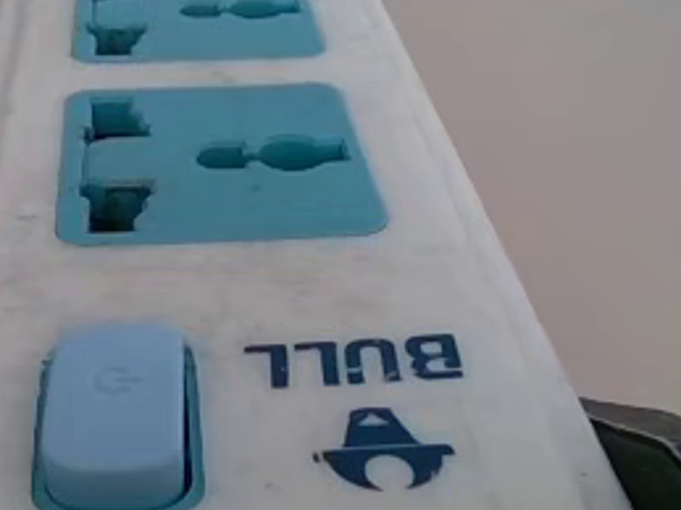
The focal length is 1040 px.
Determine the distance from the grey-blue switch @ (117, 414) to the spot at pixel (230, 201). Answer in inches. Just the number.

1.4

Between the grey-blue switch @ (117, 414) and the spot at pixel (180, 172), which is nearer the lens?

grey-blue switch @ (117, 414)

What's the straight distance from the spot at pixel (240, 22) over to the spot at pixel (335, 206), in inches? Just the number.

1.8

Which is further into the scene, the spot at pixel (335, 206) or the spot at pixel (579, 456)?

spot at pixel (335, 206)

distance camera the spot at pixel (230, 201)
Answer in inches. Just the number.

4.0

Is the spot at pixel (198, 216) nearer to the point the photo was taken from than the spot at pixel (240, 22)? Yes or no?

yes

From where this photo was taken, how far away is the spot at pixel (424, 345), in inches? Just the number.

3.4

